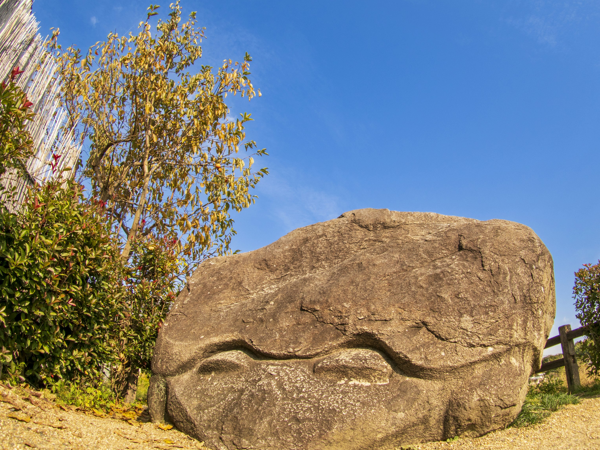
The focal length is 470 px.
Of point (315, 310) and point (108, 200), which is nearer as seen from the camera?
point (315, 310)

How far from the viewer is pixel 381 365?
245 inches

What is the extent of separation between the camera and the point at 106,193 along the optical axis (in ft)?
43.7

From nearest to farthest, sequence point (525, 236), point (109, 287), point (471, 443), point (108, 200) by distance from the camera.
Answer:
point (471, 443) → point (525, 236) → point (109, 287) → point (108, 200)

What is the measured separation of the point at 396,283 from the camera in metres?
6.81

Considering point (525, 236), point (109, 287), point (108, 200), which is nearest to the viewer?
point (525, 236)

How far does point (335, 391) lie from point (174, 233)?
812 centimetres

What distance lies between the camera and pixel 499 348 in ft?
19.6

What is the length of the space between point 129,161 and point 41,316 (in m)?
7.09

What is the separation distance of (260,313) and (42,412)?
2983mm

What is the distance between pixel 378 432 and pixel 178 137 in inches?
384

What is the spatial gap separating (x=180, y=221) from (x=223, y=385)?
716 centimetres

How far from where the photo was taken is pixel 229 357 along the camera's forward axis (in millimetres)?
6979

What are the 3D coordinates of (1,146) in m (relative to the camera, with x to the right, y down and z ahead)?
(-3.73, -0.98, 6.06)

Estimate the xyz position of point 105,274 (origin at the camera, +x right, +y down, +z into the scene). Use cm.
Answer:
(-324, 81, 809)

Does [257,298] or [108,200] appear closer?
[257,298]

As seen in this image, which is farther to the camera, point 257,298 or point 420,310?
point 257,298

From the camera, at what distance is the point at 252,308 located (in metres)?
7.46

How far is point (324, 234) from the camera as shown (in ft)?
27.4

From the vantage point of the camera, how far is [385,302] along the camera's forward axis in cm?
665

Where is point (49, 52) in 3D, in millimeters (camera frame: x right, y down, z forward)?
(-5183, -3579, 9928)

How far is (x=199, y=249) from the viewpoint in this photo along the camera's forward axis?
13.2 m

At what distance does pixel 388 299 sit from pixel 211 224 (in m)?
7.66
